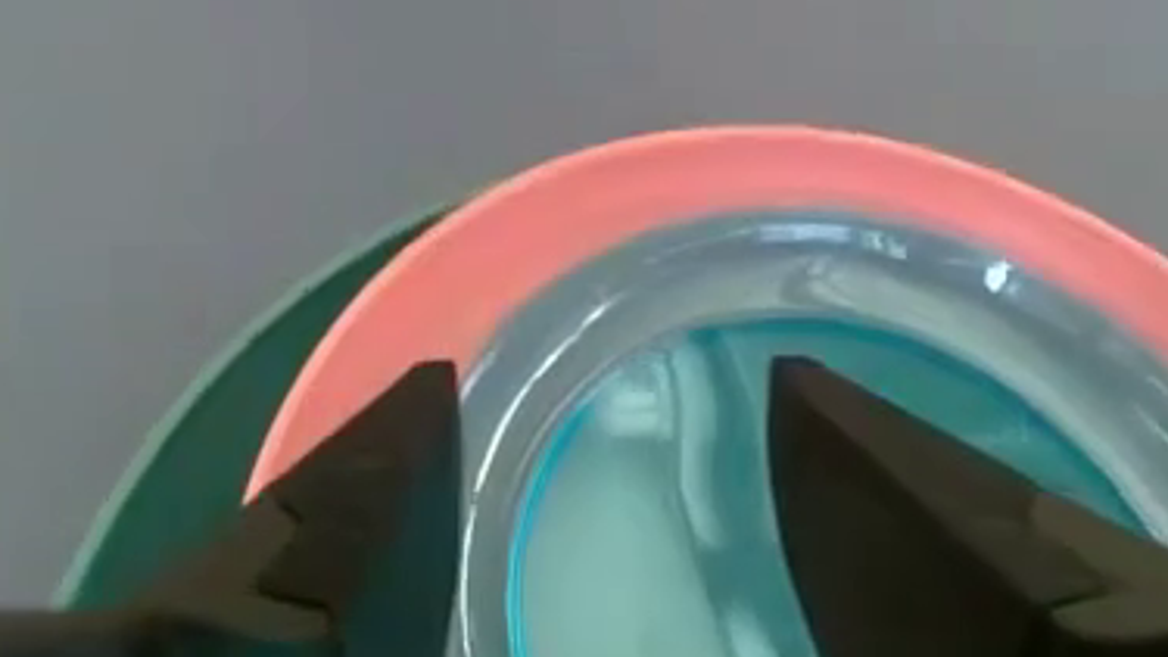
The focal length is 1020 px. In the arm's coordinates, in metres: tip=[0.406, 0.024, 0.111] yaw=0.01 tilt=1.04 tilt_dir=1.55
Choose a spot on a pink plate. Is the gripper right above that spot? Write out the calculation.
Pink plate: pixel (565, 210)
Spot straight below the gripper: (550, 646)
Error right in the image ≈ 0.003 m
Error up in the image ≈ 0.073 m
Image right, in the arm's axes = (cos(yaw), sin(yaw)) = (cos(0.01), sin(0.01)) = (1.000, 0.010)
Image up, in the arm's axes = (-sin(yaw), cos(yaw)) = (-0.010, 1.000)
Move = error right × image right + error up × image up = 0.003 × (1.000, 0.010) + 0.073 × (-0.010, 1.000) = (0.002, 0.073) m
New position = tip + move = (0.406, 0.024) + (0.002, 0.073) = (0.408, 0.097) m
Distance to move = √(0.002² + 0.073²) = 0.073 m
Lined up (within 0.02 m)? 0.073 ≥ 0.02, so no
